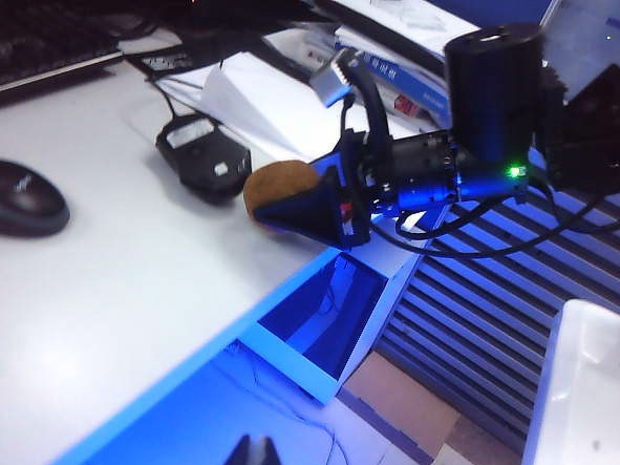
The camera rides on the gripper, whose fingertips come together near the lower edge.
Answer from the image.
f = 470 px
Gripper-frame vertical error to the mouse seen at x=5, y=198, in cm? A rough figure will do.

Down: 5 cm.

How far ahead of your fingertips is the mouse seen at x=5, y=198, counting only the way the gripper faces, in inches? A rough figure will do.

10 in.

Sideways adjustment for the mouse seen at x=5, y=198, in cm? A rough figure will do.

Left: 20 cm.

